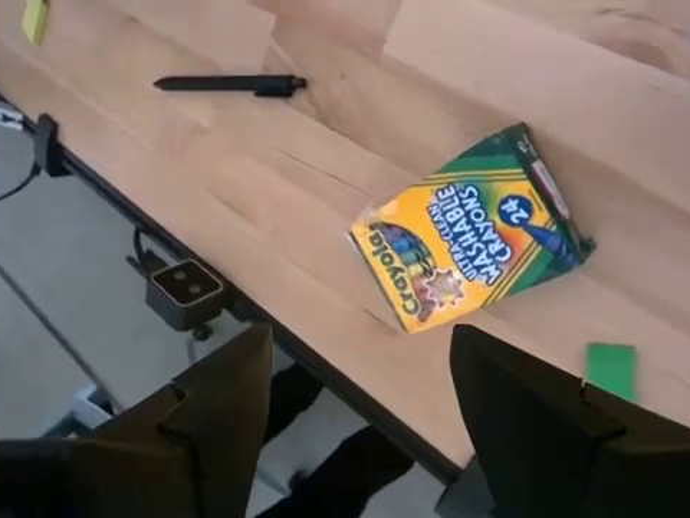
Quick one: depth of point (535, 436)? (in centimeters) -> 7.4 cm
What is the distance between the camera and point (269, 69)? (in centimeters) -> 30.7 cm
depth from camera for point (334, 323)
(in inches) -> 13.0 in
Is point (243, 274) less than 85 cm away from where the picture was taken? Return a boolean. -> true
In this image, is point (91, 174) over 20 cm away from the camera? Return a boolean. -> true
